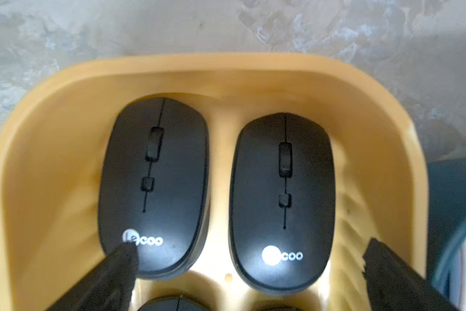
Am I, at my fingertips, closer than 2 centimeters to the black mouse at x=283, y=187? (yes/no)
no
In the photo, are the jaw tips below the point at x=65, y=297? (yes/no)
no
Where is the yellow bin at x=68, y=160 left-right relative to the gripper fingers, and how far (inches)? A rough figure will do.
left: 4 inches
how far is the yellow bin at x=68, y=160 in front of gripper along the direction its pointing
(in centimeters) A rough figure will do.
4 centimeters
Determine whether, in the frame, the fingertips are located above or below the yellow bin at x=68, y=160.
below
